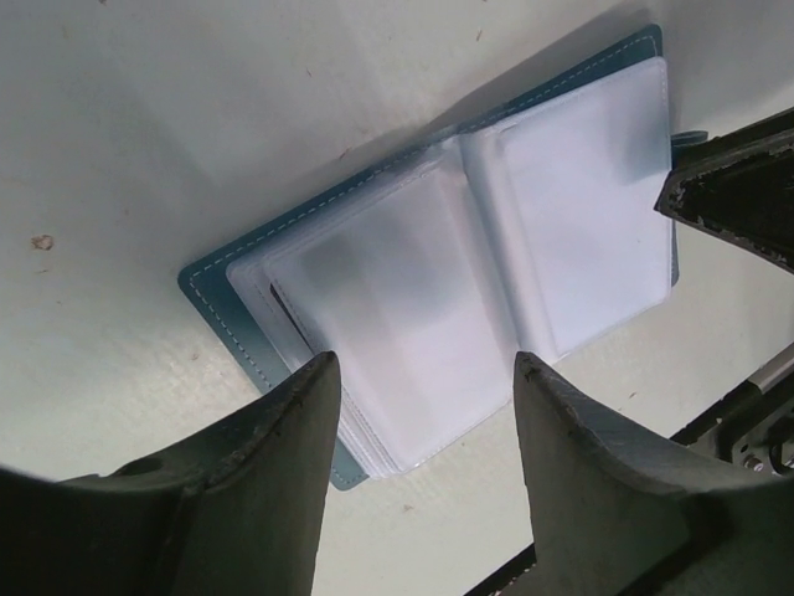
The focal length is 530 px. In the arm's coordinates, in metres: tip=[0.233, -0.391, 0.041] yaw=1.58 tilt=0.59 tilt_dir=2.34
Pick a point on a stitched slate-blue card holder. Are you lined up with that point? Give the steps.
Stitched slate-blue card holder: at (206, 288)
Spot straight below the gripper: (403, 337)
Offset right in the image ≈ -0.052 m
Offset up in the image ≈ 0.022 m
Image right, in the arm's axes = (cos(yaw), sin(yaw)) = (cos(1.58), sin(1.58)) = (-0.009, 1.000)
Image up, in the arm's axes = (-sin(yaw), cos(yaw)) = (-1.000, -0.009)
Move = offset right * image right + offset up * image up = -0.052 * (-0.009, 1.000) + 0.022 * (-1.000, -0.009) = (-0.022, -0.052) m
New position = tip + move = (0.233, -0.391) + (-0.022, -0.052) = (0.211, -0.443) m
Length of the move = sqrt((-0.022)^2 + (-0.052)^2) = 0.056 m
Lined up (within 0.02 m)? 0.056 >= 0.02, so no
